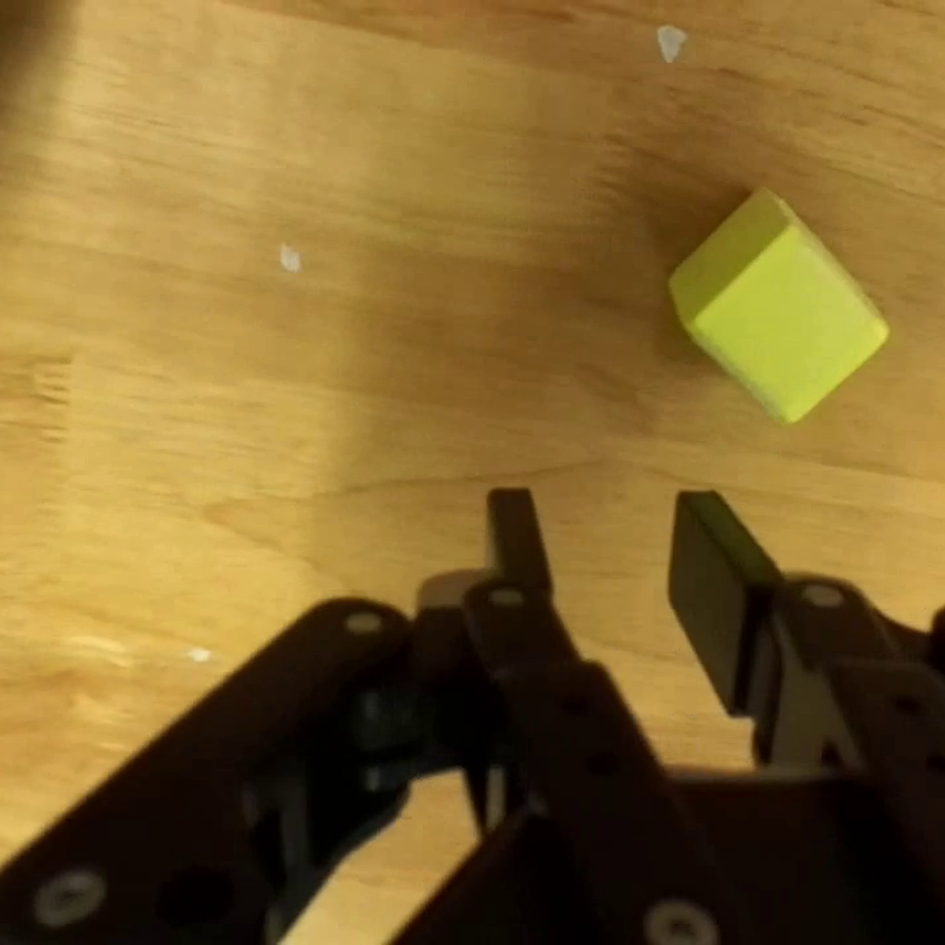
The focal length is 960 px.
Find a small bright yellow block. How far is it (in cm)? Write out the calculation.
Pixel: (778, 313)
Edge pixels: (708, 236), (840, 383)
Size in pixels = sqrt((840 - 708)**2 + (383 - 236)**2) = 198 px
True size ~ 4.2 cm
Depth = focal length * true size / size in pixels = 960 * 4.2 / 198 = 20.4 cm
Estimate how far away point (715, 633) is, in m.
0.15
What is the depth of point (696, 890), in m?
0.07
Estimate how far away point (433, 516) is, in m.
0.24
